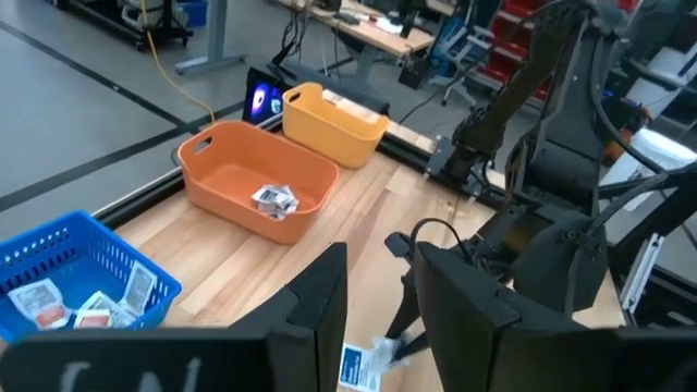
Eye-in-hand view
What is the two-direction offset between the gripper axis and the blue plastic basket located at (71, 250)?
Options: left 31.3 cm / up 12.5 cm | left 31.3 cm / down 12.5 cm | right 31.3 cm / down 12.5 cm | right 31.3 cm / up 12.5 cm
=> left 31.3 cm / down 12.5 cm
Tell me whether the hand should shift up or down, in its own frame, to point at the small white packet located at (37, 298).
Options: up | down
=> down
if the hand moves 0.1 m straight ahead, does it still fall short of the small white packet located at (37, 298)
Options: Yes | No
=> Yes
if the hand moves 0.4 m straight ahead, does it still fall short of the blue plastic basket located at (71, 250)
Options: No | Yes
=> No
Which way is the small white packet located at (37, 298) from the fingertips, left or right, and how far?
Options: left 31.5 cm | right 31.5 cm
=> left 31.5 cm
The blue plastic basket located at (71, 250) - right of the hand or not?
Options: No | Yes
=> No
